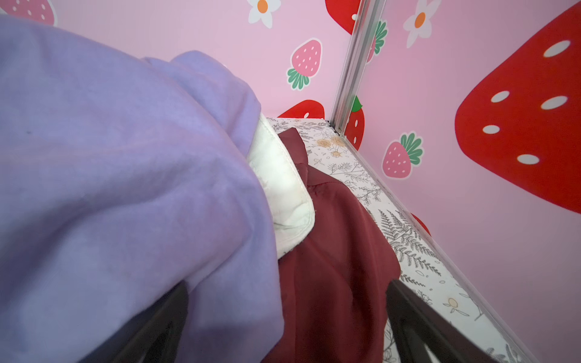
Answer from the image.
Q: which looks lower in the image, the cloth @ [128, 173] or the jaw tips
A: the jaw tips
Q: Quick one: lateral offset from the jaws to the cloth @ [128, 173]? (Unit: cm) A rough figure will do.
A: left: 6
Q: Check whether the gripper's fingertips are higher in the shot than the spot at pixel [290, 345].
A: yes
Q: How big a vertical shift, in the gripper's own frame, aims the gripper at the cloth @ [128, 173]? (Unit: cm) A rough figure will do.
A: up: 5
